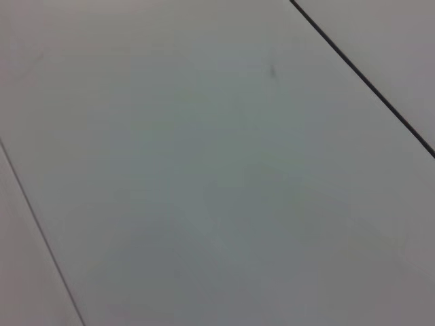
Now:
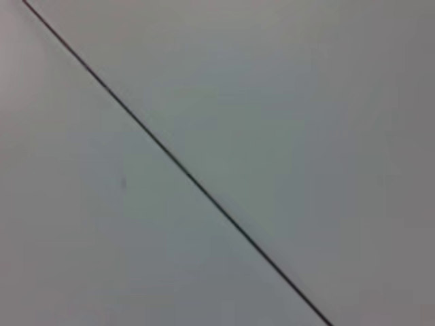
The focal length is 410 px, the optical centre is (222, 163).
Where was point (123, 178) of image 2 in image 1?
[271, 65]
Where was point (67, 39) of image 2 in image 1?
out of view
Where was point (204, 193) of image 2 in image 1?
[365, 82]
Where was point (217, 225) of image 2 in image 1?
[379, 120]
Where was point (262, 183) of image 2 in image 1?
out of view
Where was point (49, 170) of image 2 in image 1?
[195, 56]
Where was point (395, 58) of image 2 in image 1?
out of view
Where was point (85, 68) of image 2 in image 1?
out of view
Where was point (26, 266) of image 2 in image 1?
[176, 151]
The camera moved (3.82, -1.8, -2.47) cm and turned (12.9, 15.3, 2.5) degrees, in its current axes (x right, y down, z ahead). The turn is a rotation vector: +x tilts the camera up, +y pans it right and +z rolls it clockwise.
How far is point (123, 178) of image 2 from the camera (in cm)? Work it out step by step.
Same point in image 1: (271, 65)
Lens distortion: small
With the camera's turn undone = (271, 65) rotated by (-12.9, -15.3, -2.5) degrees = (158, 160)
Shift in x = 158 - 123 = 35 px
Pixels from centre = 158 - 222 = -64 px
Depth = (focal length × move right - pixels from centre × move ahead) / shift = (410 × 3.82 - (-64) × (-2.47)) / 35 = (1566.2 - 158.08) / 35 = 1408.12 / 35 = 40.2 cm
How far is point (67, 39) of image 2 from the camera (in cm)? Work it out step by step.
Same point in image 1: out of view, so can't triangulate
Depth by eye ≈ 46.8 cm
